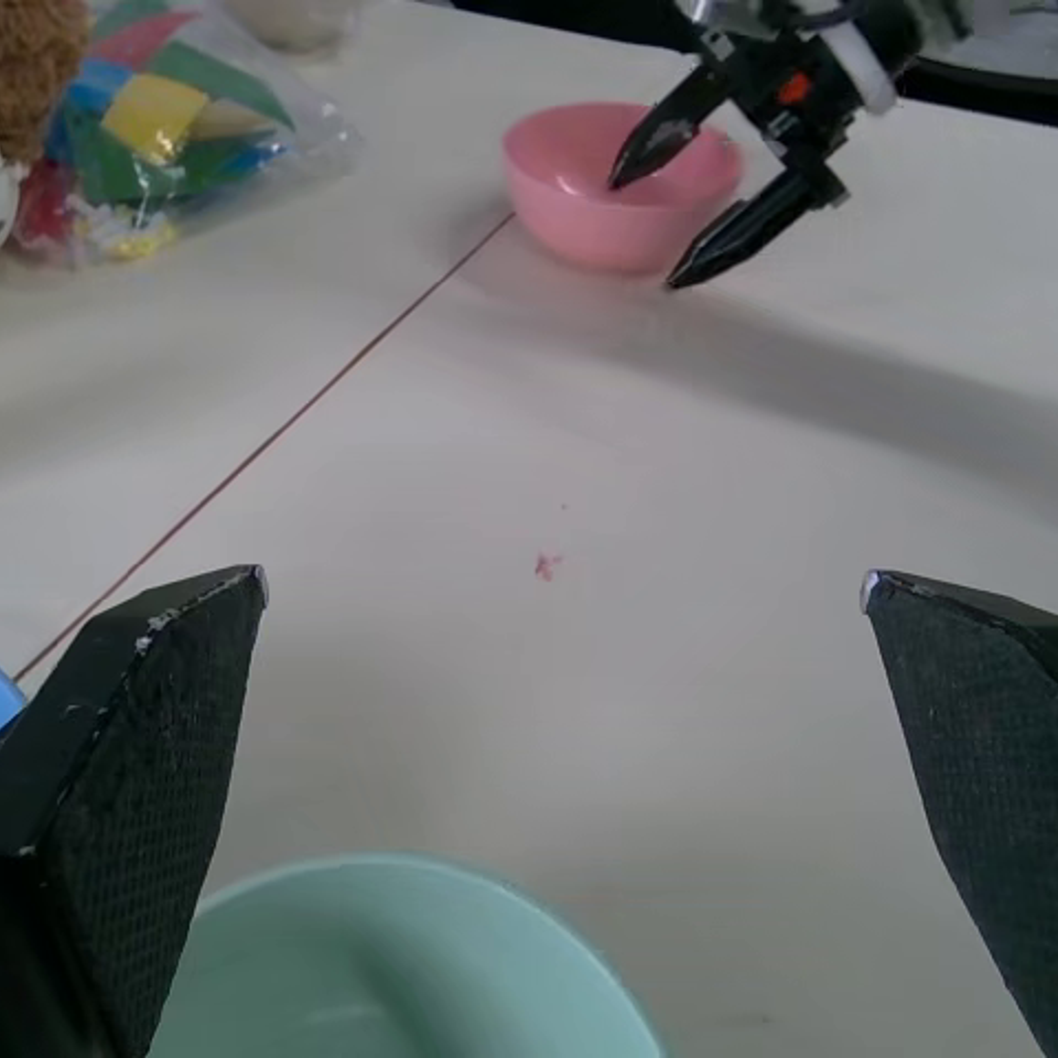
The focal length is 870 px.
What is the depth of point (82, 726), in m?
0.063
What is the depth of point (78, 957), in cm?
6.0
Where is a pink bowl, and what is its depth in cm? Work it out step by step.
Location: (635, 230)
Edges: (510, 188), (735, 188)
Span in pixels = 735 − 510 = 225 px
True span ≈ 10.8 cm
Distance from the camera = focal length × true span ÷ span in pixels = 870 × 10.8 ÷ 225 = 41.8 cm
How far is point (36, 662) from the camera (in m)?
0.270
